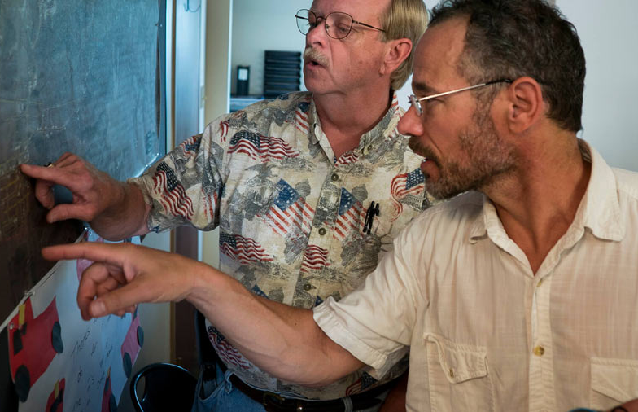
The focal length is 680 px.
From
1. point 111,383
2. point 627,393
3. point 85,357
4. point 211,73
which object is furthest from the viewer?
point 211,73

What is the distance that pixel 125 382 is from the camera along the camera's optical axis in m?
1.82

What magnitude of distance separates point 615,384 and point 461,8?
2.17 ft

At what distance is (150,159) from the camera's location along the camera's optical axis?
1943 millimetres

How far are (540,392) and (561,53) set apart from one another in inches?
21.9

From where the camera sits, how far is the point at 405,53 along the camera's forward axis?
1.53 m

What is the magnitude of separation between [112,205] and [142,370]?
68cm

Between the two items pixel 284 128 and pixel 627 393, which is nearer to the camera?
pixel 627 393

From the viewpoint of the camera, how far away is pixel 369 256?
1.42 meters

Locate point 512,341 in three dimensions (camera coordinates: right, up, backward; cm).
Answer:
(32, -22, -111)

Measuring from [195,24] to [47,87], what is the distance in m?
2.44

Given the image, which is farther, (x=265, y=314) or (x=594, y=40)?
(x=594, y=40)

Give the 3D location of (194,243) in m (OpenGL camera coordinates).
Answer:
(-0.67, -0.20, -3.77)

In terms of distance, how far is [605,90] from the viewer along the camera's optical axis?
174 inches

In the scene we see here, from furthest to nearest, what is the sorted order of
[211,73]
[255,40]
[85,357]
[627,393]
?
1. [255,40]
2. [211,73]
3. [85,357]
4. [627,393]

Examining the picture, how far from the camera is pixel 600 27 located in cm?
434

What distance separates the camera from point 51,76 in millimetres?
997

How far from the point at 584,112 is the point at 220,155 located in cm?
359

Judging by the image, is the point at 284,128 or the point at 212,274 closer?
the point at 212,274

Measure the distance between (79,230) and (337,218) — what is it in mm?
488

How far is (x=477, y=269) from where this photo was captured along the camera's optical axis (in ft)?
3.82

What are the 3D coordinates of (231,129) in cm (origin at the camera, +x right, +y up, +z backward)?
(-18, 16, -147)

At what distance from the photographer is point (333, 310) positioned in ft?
3.96
